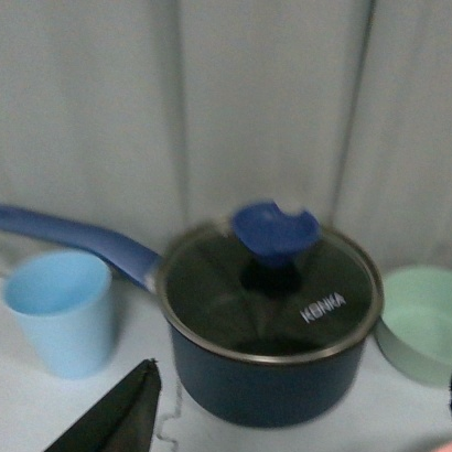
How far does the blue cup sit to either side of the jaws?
Left: 17.0 centimetres.
